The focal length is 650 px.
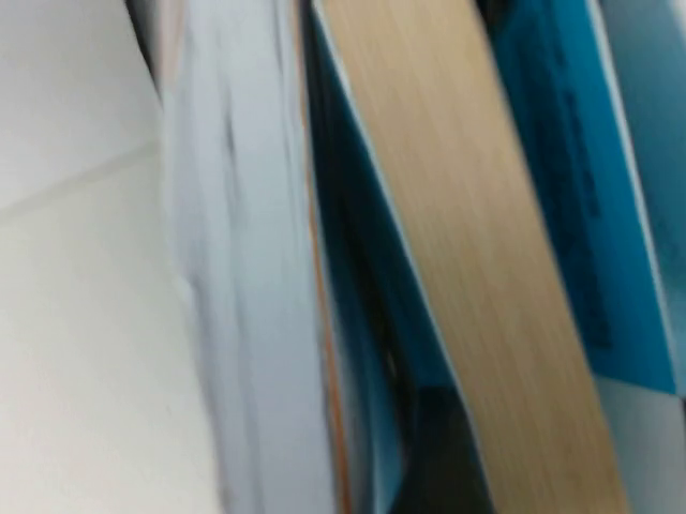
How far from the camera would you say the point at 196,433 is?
1.161 feet

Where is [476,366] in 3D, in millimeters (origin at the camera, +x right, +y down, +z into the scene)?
(22, 16, 102)

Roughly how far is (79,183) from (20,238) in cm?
4.4

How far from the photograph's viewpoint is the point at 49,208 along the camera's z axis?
0.36m

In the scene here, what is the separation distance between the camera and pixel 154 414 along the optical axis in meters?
0.35

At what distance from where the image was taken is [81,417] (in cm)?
34.8

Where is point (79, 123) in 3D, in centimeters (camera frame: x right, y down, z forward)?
(-13.0, -7.1, 32.7)

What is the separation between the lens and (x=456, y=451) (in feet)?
0.28

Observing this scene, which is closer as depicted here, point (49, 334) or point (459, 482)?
point (459, 482)

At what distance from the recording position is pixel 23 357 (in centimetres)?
35.0

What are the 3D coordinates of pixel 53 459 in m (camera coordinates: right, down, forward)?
(-0.149, 0.102, 0.341)

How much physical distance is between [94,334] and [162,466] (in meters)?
0.08

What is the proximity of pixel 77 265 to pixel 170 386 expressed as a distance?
86 mm

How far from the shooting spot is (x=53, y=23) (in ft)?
1.05

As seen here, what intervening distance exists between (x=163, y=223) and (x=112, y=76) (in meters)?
0.09

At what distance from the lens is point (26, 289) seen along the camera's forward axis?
0.36 metres

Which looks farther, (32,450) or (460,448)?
(32,450)

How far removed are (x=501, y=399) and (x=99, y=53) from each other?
0.29 meters

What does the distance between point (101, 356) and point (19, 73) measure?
15.0cm

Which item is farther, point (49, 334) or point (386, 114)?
point (49, 334)

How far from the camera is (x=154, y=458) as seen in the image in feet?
1.14
